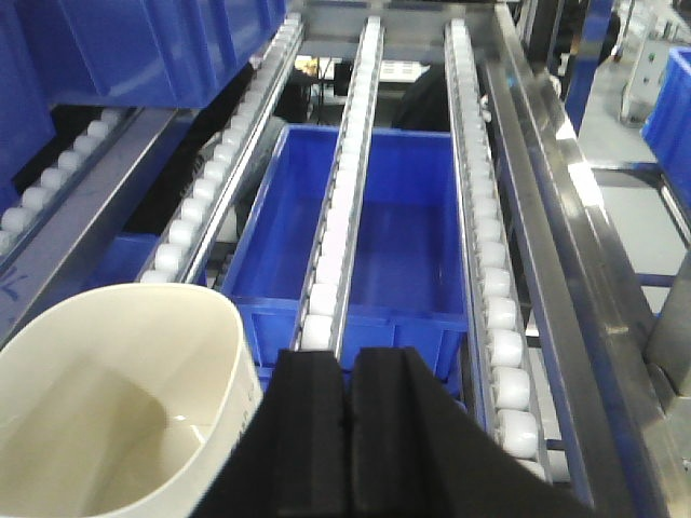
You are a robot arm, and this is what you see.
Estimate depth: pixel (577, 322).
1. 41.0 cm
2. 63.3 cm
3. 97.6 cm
1.
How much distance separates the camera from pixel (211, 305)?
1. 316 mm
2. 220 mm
1.
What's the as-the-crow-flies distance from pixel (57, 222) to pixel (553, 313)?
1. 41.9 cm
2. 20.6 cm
1.
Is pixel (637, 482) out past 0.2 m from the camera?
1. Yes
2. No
1.
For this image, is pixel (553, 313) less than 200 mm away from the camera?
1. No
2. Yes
1.
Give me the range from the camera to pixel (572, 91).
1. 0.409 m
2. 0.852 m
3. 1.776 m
2.
